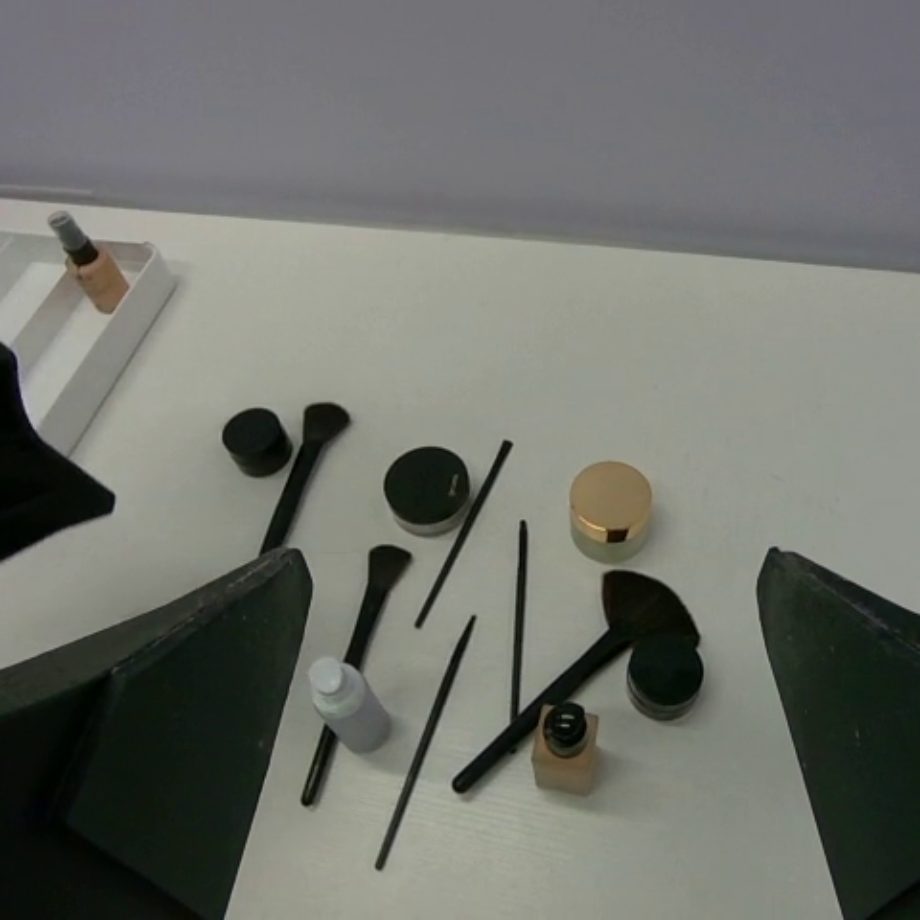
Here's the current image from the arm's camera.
Q: Facing the camera, which way do I nudge the slim brush located at (367, 623) so it gets nearer the broad fan-shaped brush located at (644, 610), my left or right?
A: Left.
Q: Scanning the photo from top to bottom, which of the lilac bottle located at (351, 710) or the gold lid located at (610, 503) would you reach first?
A: The gold lid.
Q: A stop to keep the gold lid located at (610, 503) from being dragged toward the gripper should go on which side of the gold lid located at (610, 503), right or left, in the camera's view?
A: Left.
Q: To tow the broad fan-shaped brush located at (644, 610) over to the lilac bottle located at (351, 710), which way should the robot drag it, right or left?
A: Left.
Q: Measuring each object's horizontal distance from the right edge of the image, which is closer, the gold lid located at (610, 503) or the slim brush located at (367, 623)?
A: The gold lid.
Q: Reading the objects left to right like words in a sentence, does the black cap located at (564, 723) come before or after the lilac bottle located at (351, 710)?
A: After.
